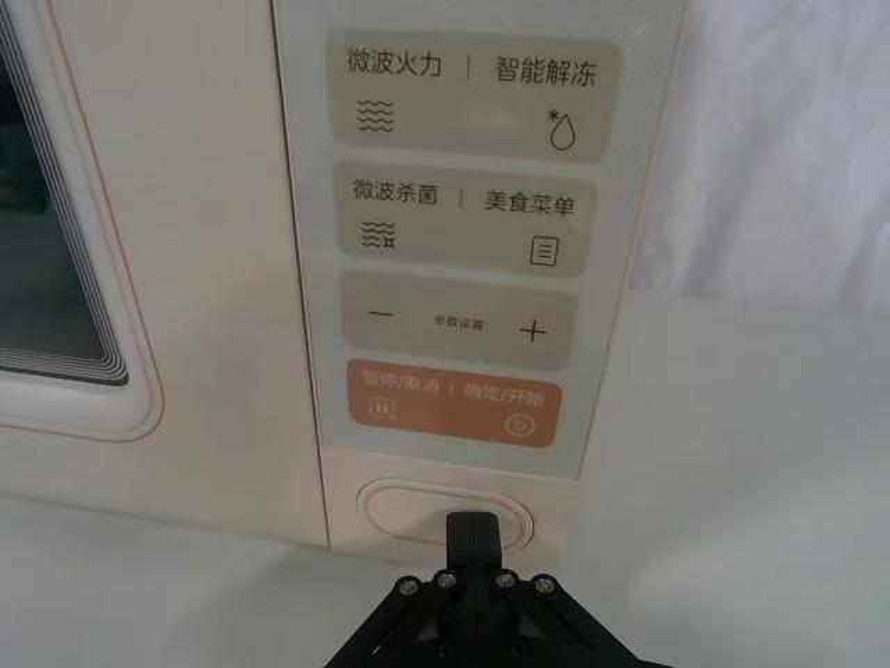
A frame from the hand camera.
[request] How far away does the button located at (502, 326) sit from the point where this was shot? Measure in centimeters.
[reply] Close to 13.7 cm.
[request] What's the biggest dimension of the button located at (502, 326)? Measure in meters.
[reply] I'd put the button located at (502, 326) at 0.058 m.
